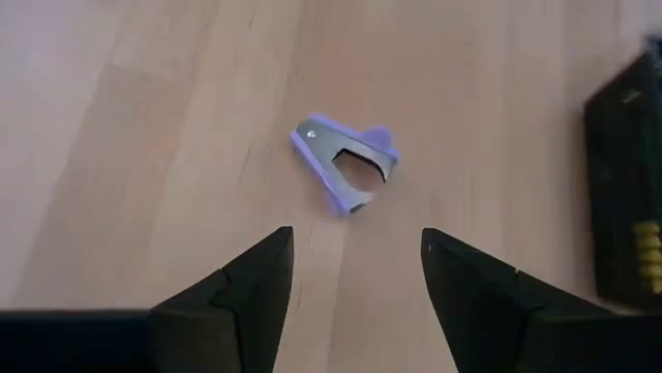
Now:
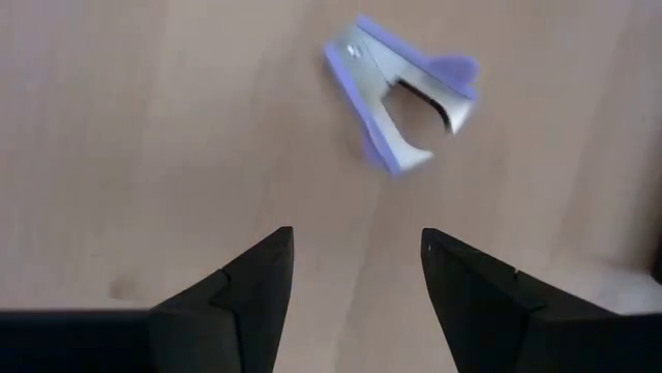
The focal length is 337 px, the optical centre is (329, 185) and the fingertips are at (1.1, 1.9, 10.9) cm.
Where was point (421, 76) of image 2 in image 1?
[359, 145]
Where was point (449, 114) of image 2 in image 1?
[382, 167]
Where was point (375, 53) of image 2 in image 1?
[325, 133]
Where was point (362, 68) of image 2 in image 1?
[317, 144]
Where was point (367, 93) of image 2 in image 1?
[322, 159]
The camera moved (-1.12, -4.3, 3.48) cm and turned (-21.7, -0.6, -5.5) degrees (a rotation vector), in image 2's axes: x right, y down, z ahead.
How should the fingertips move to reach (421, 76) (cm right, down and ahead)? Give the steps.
Same point in image 1: (359, 145)
Lens distortion: small
Without the rotation = (359, 145) rotated by (21.7, 0.6, 5.5) degrees = (378, 6)
Parallax in y = 6 − 76 = -70 px
Pixels from centre = 6 − 185 = -179 px
Depth = (focal length × move down − pixels from centre × move ahead) ÷ parallax = (337 × (-4.3) − (-179) × 3.48) ÷ (-70) = (-1449.1 − (-622.92)) ÷ (-70) = -826.18 ÷ (-70) = 11.8 cm
Right of the camera = (x − centre x) × depth ÷ focal length = (421 − 329) × 11.8 ÷ 337 = 3.2 cm
Down from the camera = (y − centre y) × depth ÷ focal length = (76 − 185) × 11.8 ÷ 337 = -3.8 cm
Offset = (right, down, depth) − fingertips = (3.2, -3.8, 11.8) − (1.1, 1.9, 10.9) = (2.1, -5.7, 0.9) cm
Is that point where the fingertips would close? no
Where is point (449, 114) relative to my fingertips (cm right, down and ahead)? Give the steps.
Same point in image 1: (382, 167)
Lens distortion: small
Without the rotation = (382, 167) rotated by (21.7, 0.6, 5.5) degrees = (399, 36)
Parallax in y = 36 − 114 = -78 px
Pixels from centre = 36 − 185 = -149 px
Depth = (focal length × move down − pixels from centre × move ahead) ÷ parallax = (337 × (-4.3) − (-149) × 3.48) ÷ (-78) = (-1449.1 − (-518.52)) ÷ (-78) = -930.58 ÷ (-78) = 11.9 cm
Right of the camera = (x − centre x) × depth ÷ focal length = (449 − 329) × 11.9 ÷ 337 = 4.2 cm
Down from the camera = (y − centre y) × depth ÷ focal length = (114 − 185) × 11.9 ÷ 337 = -2.5 cm
Offset = (right, down, depth) − fingertips = (4.2, -2.5, 11.9) − (1.1, 1.9, 10.9) = (3.1, -4.4, 1.0) cm
Is that point where the fingertips would close? no
